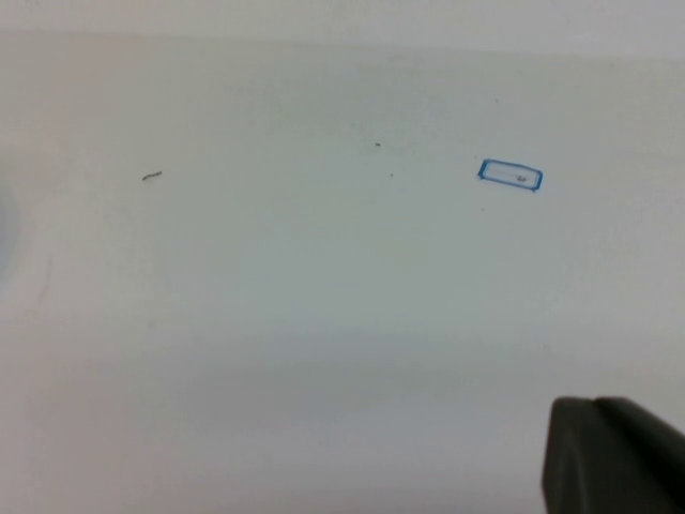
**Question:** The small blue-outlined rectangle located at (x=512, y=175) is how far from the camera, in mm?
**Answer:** 371

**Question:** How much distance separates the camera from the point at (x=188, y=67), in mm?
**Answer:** 480

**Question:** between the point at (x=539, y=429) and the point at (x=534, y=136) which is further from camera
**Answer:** point at (x=534, y=136)

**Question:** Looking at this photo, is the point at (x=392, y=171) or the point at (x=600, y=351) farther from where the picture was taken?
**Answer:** point at (x=392, y=171)

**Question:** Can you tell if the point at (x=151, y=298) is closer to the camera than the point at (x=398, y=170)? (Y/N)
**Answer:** Y

